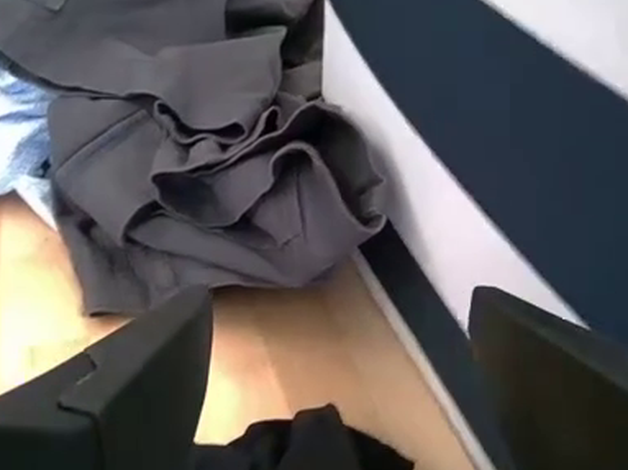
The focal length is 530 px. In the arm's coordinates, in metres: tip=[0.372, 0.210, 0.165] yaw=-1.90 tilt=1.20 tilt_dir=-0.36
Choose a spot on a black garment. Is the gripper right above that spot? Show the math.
Black garment: at (300, 464)
Where the gripper would land: below the image
Error right in the image ≈ 0.000 m
Error up in the image ≈ 0.032 m
Image right, in the arm's axes = (cos(yaw), sin(yaw)) = (cos(-1.90), sin(-1.90)) = (-0.323, -0.946)
Image up, in the arm's axes = (-sin(yaw), cos(yaw)) = (0.946, -0.323)
Move = error right × image right + error up × image up = 0.000 × (-0.323, -0.946) + 0.032 × (0.946, -0.323) = (0.030, -0.010) m
Target = tip + move = (0.372, 0.210) + (0.030, -0.010) = (0.402, 0.200) m
Length of the move = √(0.030² + (-0.010)²) = 0.032 m
Lined up (within 0.02 m)? 0.032 ≥ 0.02, so no
